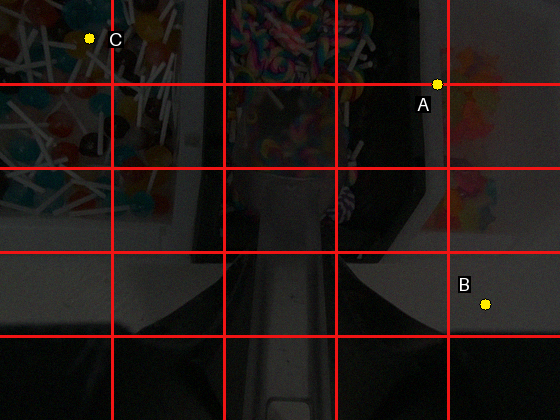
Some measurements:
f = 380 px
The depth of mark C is 20.9 cm.
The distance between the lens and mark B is 30.6 cm.
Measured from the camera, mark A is 21.6 cm away.
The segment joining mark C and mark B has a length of 33.8 cm.
